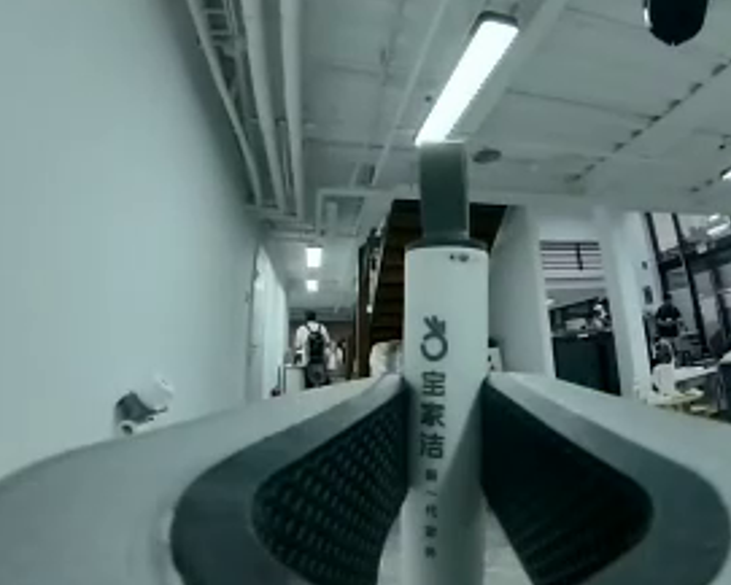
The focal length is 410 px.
Q: Which is at less depth: the spot at (726, 287) or the spot at (176, 322)?
[a] the spot at (176, 322)
[b] the spot at (726, 287)
A: a
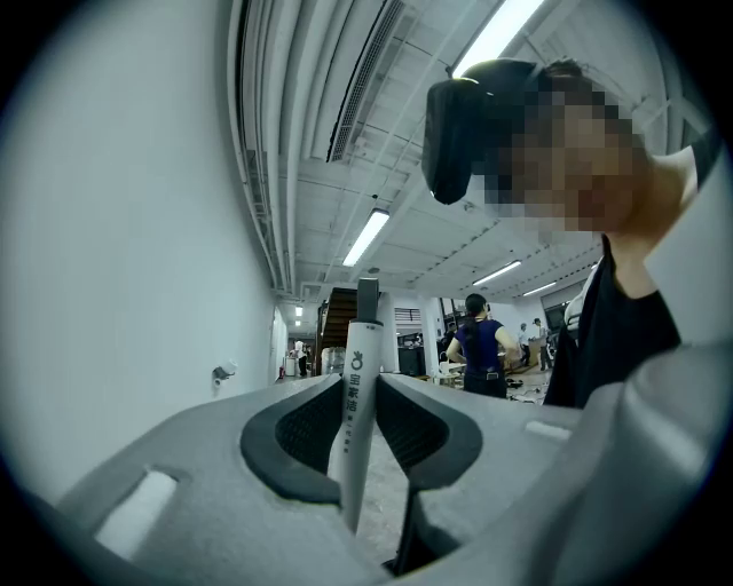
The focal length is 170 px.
Q: Which is at less depth: the spot at (290, 172) or the spot at (328, 361)?
[a] the spot at (290, 172)
[b] the spot at (328, 361)
A: a
